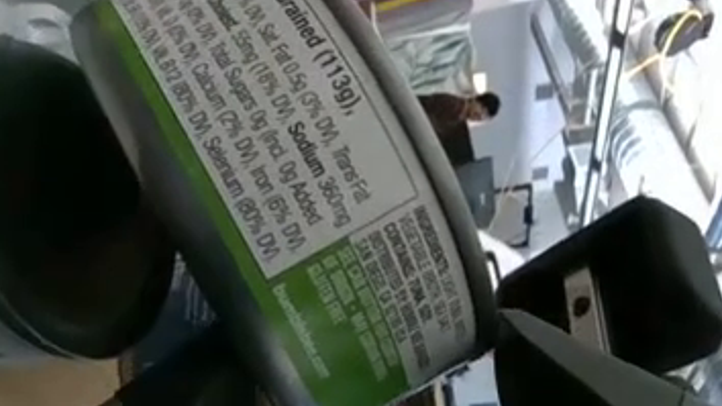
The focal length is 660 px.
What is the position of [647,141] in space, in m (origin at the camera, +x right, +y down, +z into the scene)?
(1.892, -0.403, 4.569)

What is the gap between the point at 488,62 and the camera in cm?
460.1

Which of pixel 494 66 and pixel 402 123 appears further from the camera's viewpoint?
pixel 494 66

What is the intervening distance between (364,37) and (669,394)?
56 millimetres

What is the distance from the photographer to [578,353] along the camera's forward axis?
0.09 m

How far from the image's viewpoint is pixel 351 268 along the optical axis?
8.6 cm

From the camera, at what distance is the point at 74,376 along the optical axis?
17.2cm

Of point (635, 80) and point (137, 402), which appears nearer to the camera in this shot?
point (137, 402)

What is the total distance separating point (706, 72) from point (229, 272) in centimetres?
467.3

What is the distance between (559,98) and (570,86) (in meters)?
0.10

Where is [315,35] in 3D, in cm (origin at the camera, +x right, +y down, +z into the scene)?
(-0.6, -2.2, 8.7)

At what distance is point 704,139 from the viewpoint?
4.34 m

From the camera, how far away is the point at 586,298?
0.19 m

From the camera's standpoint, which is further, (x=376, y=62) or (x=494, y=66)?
(x=494, y=66)

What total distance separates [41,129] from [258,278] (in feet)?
0.16

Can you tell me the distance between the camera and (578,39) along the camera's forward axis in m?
4.54

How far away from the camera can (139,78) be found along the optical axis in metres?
0.08
